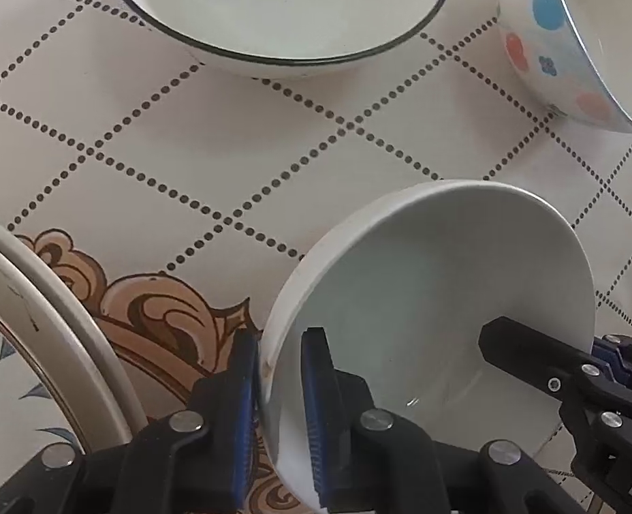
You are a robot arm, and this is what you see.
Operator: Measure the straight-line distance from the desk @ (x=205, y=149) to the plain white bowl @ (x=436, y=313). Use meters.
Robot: Somewhere around 0.115 m.
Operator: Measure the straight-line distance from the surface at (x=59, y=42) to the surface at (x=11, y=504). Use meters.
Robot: Somewhere around 0.179 m.
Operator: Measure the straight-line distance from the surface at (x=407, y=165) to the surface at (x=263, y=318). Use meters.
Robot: Somewhere around 0.093 m.
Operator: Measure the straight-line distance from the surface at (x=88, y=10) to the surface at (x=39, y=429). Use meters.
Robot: Somewhere around 0.189 m.
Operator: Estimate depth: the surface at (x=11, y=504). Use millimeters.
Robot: The depth is 47 mm.
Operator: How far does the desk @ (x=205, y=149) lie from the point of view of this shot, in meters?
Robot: Around 0.164 m.
